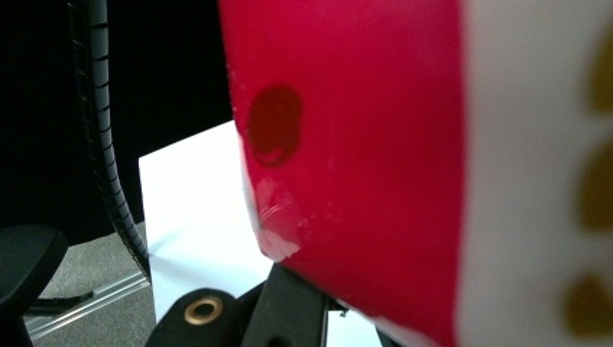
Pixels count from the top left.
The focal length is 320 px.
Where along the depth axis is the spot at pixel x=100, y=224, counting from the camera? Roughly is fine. 1039 mm.
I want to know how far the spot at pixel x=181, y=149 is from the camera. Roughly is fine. 374 mm.
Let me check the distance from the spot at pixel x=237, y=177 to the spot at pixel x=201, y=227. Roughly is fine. 65 mm.
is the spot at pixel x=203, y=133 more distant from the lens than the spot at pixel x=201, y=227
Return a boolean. True
